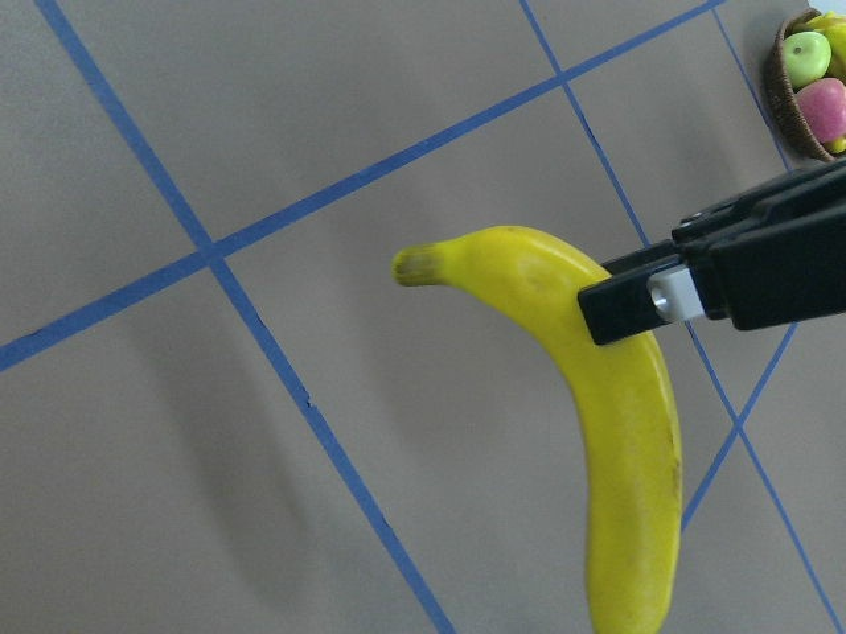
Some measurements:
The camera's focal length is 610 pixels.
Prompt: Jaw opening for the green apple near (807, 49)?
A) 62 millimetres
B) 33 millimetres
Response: A

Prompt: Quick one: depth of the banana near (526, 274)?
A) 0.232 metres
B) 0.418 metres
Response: A

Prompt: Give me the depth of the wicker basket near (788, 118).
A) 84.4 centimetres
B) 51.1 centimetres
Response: A

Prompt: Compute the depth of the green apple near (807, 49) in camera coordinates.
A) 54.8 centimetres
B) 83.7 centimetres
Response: B

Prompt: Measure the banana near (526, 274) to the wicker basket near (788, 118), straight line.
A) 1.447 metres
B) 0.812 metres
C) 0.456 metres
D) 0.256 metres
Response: B

